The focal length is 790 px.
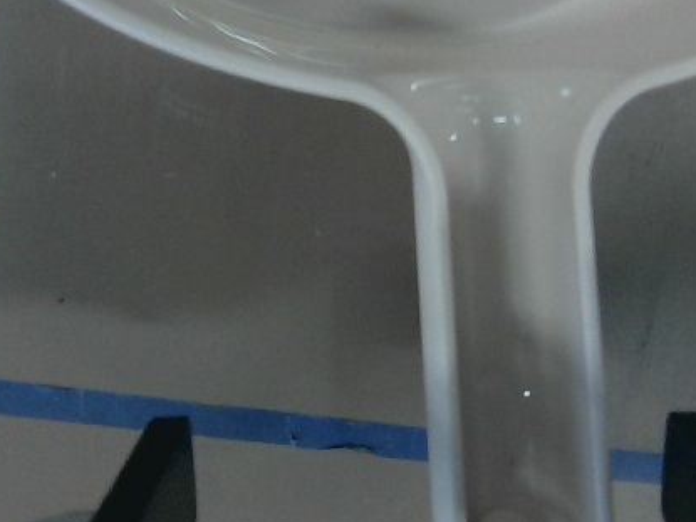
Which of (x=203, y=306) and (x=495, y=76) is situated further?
(x=203, y=306)

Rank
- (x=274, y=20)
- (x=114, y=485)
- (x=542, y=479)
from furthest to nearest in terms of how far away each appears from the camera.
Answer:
(x=274, y=20), (x=542, y=479), (x=114, y=485)

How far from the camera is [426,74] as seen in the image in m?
0.175

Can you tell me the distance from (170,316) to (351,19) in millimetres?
88

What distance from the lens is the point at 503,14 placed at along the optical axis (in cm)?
19.2

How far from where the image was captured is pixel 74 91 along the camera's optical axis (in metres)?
0.187

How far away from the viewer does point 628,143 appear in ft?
0.674

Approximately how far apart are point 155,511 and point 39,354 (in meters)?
0.104

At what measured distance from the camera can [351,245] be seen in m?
0.204

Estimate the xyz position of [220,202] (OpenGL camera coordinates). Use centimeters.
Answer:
(-3.2, 1.5, -19.8)

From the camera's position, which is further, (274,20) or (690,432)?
(274,20)

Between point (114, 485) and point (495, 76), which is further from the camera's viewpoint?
point (495, 76)

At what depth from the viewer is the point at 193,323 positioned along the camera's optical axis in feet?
0.672

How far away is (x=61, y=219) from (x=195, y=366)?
0.166 feet

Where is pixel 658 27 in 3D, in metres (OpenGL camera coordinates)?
(0.074, 0.055, -0.183)

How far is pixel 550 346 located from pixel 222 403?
3.58 inches

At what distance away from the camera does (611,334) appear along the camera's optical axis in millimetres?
219

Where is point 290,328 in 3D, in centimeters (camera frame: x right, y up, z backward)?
(-1.5, -1.8, -20.8)

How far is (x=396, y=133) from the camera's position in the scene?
0.649ft

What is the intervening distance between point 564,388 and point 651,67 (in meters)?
0.073

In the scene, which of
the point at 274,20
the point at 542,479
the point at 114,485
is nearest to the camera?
the point at 114,485

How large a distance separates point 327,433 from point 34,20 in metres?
0.128

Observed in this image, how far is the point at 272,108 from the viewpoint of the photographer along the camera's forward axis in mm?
193
